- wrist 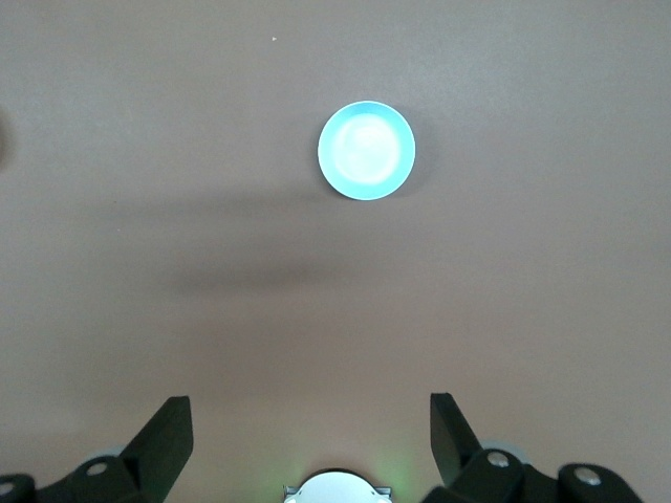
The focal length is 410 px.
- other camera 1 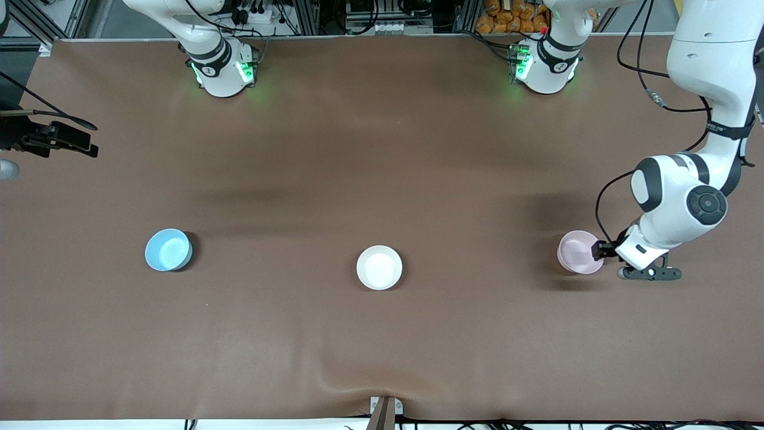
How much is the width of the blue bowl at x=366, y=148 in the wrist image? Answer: 12.7 cm.
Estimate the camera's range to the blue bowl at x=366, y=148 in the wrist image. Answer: 54.5 cm.
